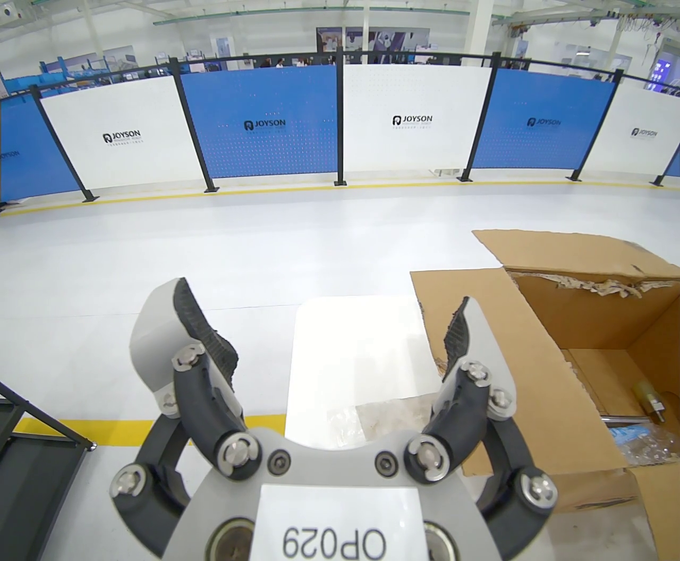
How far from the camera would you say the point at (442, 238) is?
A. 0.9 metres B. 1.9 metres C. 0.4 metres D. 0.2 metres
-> B
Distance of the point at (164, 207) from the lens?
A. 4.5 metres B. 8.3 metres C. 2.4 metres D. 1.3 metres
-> C
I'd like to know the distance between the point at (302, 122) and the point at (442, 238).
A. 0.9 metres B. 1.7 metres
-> B
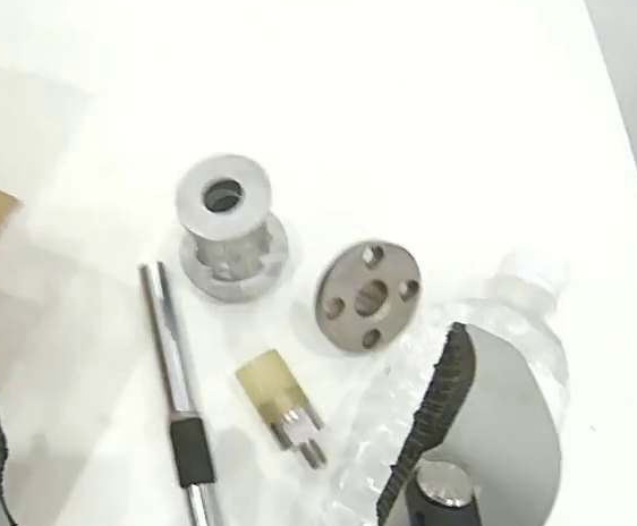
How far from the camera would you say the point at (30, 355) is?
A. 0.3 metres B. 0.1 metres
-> A
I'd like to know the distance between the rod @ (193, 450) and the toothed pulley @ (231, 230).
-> 0.1 metres
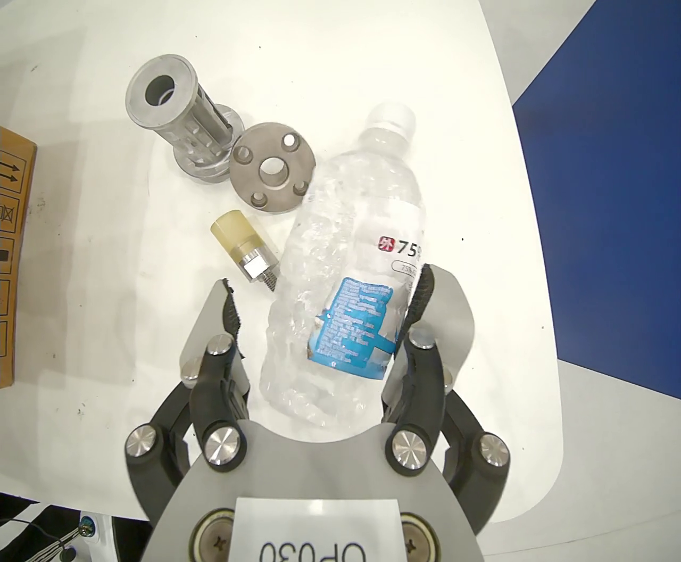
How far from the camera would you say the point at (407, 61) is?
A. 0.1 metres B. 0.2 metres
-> B
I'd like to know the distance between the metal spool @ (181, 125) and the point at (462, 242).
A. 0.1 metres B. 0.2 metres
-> B
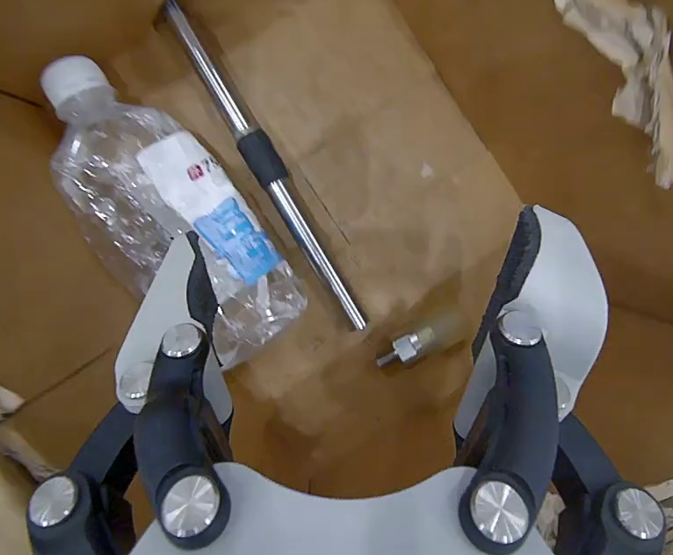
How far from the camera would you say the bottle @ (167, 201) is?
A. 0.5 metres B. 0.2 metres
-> B
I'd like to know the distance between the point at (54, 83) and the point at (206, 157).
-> 0.1 metres
